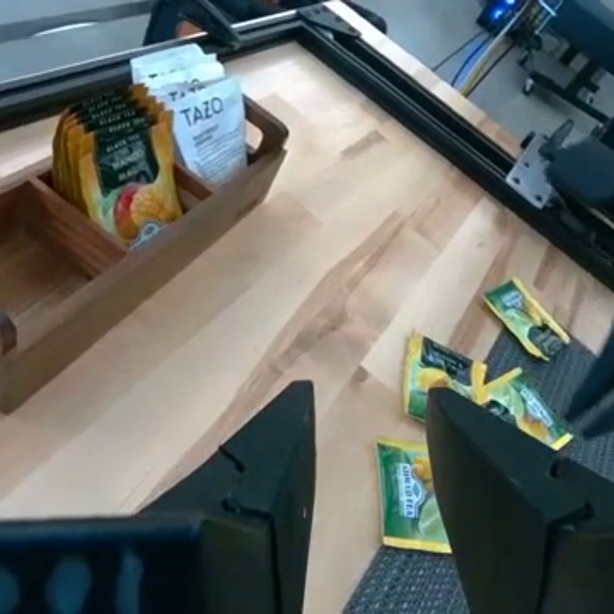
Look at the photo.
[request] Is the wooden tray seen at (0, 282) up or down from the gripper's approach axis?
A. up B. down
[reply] B
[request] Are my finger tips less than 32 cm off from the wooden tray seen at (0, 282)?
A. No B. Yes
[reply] B
